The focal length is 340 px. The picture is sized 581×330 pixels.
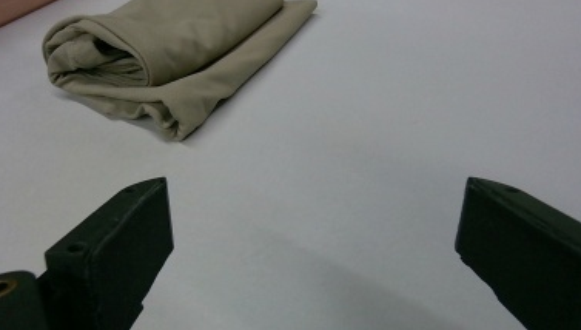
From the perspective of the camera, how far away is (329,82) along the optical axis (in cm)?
23.2

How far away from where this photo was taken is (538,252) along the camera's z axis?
69 millimetres

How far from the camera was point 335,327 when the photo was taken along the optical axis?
13.0 cm

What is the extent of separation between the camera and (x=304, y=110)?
0.707 feet

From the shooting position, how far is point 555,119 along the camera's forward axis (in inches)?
7.55

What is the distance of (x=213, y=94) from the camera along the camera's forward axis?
215mm

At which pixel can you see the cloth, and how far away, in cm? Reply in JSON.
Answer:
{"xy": [165, 50], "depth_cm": 20.7}

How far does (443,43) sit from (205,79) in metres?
0.175

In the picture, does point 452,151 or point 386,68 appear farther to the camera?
point 386,68

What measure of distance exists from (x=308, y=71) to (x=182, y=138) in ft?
0.333

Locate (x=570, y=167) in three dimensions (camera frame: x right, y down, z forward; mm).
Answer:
(140, 1, 170)

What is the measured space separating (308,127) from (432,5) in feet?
0.588

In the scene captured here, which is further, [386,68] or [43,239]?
[386,68]

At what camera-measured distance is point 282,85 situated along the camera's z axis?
0.235 metres

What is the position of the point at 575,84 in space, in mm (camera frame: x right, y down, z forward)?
(176, -50, 210)

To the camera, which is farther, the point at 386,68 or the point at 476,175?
the point at 386,68

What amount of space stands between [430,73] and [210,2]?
172 mm

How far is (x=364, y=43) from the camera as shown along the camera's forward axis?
0.260m
